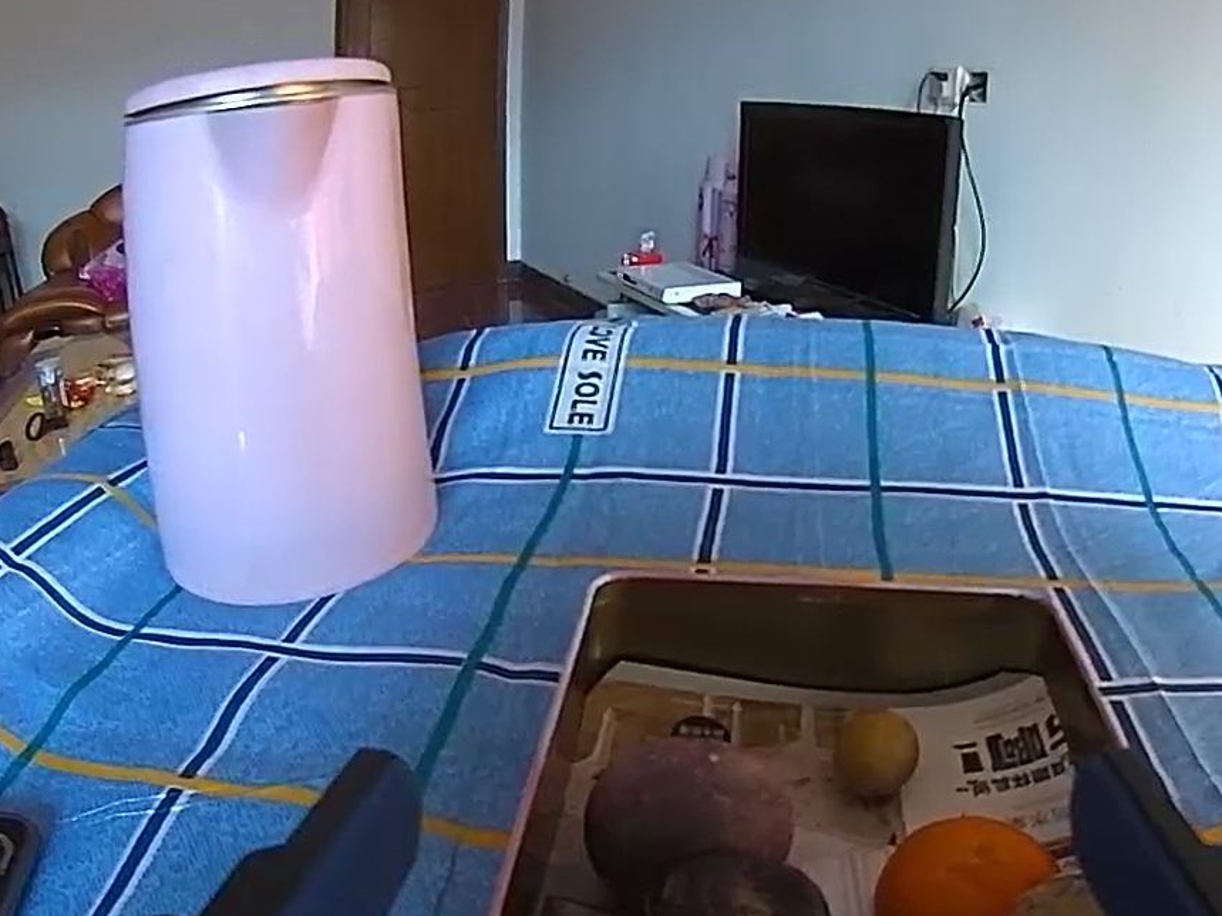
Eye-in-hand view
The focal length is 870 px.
Query: If motion from the pink kettle's position to the small yellow fruit located at (x=877, y=753)'s position continued one more equal step, would it end up to the right or left of the small yellow fruit located at (x=877, y=753)?
Result: right
Query: Nudge the pink kettle a little rightward in the picture: are the small yellow fruit located at (x=877, y=753) and the pink kettle then closer together or further apart?
Result: closer together
